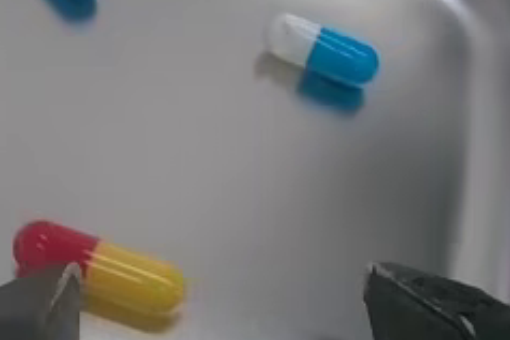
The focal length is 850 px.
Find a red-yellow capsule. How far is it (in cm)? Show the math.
Location: (128, 278)
Edge pixels: (16, 240), (181, 297)
Size in the image = √((181 - 16)² + (297 - 240)²) = 175 px
Real size ≈ 2.3 cm
Depth = focal length × real size / size in the image = 850 × 2.3 / 175 = 11.2 cm
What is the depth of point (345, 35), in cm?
13.8
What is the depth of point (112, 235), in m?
0.117
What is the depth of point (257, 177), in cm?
12.6
